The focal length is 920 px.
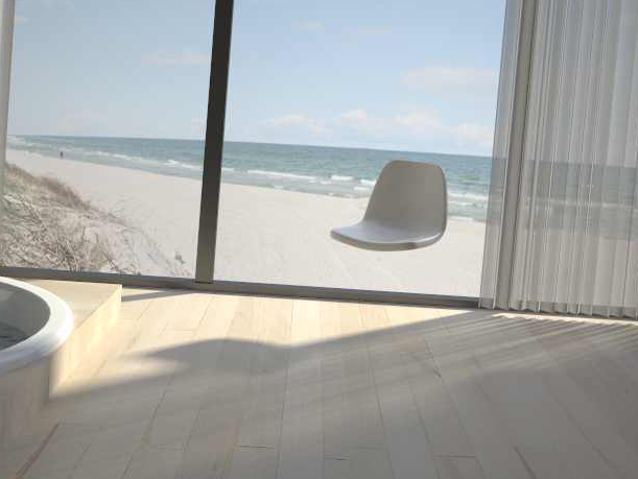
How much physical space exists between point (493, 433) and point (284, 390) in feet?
2.18

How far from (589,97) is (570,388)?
4.87 ft

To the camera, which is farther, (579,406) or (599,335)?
(599,335)

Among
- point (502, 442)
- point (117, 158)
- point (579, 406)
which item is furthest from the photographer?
point (117, 158)

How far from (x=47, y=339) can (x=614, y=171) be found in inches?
99.6

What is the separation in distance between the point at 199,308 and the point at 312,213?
10668 mm

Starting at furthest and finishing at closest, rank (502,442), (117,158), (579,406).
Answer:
(117,158), (579,406), (502,442)

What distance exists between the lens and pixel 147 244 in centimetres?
1436

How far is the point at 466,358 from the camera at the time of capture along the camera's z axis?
3.43 meters

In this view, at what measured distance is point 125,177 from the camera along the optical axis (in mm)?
14099

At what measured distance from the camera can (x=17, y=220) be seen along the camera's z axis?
13670mm

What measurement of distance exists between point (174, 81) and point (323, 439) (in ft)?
39.5

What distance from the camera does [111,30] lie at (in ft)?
44.8

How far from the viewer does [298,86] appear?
14.2 metres

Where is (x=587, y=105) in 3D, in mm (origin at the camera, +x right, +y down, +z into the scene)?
(1201, -595, 4033)

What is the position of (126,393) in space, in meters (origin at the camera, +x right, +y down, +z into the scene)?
(-0.56, 0.45, 2.82)

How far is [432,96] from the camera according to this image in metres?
14.1

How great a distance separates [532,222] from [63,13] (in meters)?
10.9

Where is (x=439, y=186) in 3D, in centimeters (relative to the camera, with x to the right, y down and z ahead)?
(49, -22, 378)

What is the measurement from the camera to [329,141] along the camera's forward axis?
566 inches

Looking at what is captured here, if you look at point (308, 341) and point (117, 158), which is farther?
point (117, 158)

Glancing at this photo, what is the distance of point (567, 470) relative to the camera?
244 centimetres
